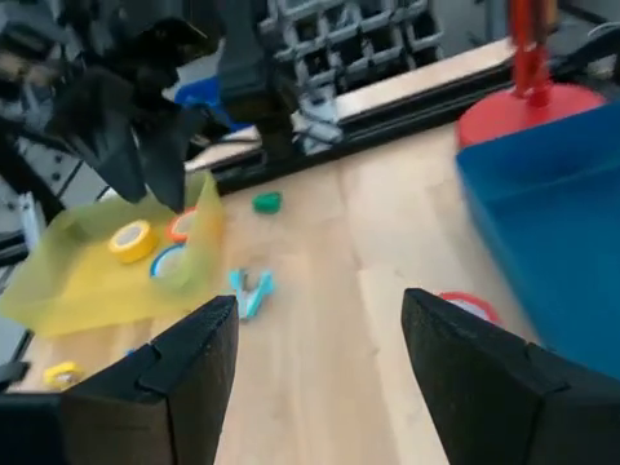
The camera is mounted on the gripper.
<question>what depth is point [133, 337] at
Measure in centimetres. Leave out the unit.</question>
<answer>45.6</answer>
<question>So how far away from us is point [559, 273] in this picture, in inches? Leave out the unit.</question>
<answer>14.2</answer>
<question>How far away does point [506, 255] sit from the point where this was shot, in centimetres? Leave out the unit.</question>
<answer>32.6</answer>
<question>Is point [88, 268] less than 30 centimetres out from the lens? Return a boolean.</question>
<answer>false</answer>
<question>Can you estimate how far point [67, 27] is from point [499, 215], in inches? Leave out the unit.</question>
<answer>15.4</answer>
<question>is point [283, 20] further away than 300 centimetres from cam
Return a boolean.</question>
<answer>false</answer>
